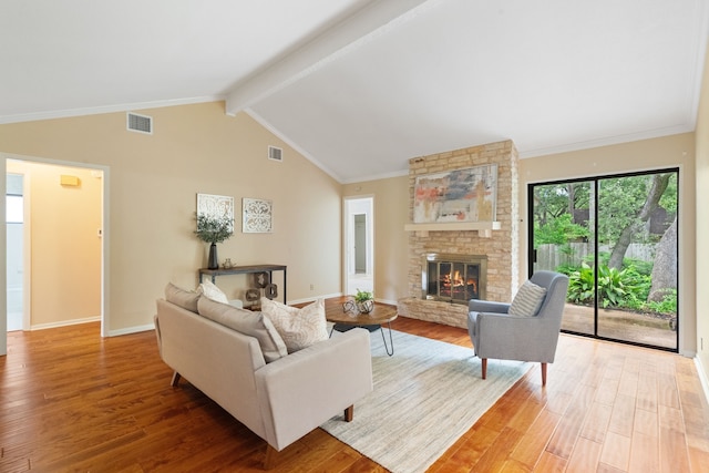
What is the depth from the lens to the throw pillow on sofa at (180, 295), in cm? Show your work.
Edges: (164, 291), (197, 303)
Physical span across the view ≈ 28.7 cm
Apparent span = √((197 - 164)² + (303 - 291)²) = 35 px
Focal length ≈ 320 px
Distance = focal length · physical span / apparent span = 320 · 28.7 / 35 = 262.4 cm
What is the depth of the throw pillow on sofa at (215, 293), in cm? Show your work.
Edges: (197, 287), (229, 302)
Physical span across the view ≈ 30.3 cm
Apparent span = √((229 - 197)² + (302 - 287)²) = 35 px
Distance = focal length · physical span / apparent span = 320 · 30.3 / 35 = 277.0 cm
